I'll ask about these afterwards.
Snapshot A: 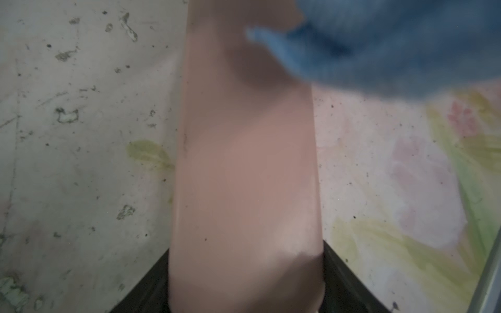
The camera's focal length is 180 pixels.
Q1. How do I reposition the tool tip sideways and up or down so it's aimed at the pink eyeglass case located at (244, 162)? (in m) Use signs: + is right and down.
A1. [-0.001, -0.048]

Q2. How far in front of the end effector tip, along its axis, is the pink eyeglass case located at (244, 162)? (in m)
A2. 0.009

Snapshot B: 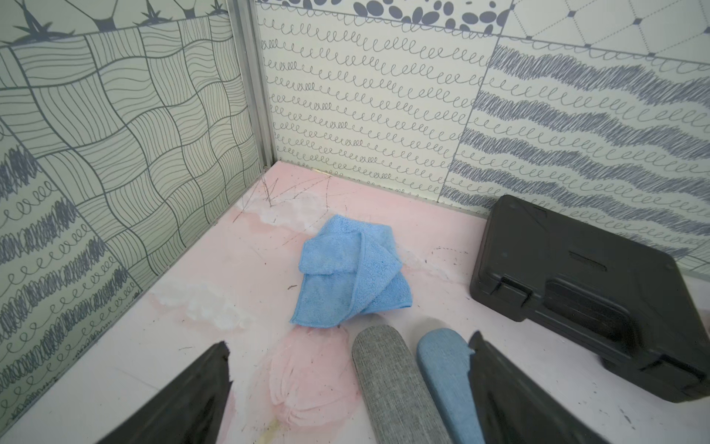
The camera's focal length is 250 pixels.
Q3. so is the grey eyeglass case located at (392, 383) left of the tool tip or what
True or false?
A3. False.

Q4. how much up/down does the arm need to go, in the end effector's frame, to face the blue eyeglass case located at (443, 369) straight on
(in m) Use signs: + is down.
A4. 0.164

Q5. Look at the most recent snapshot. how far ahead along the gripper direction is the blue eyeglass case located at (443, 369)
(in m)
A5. 0.103

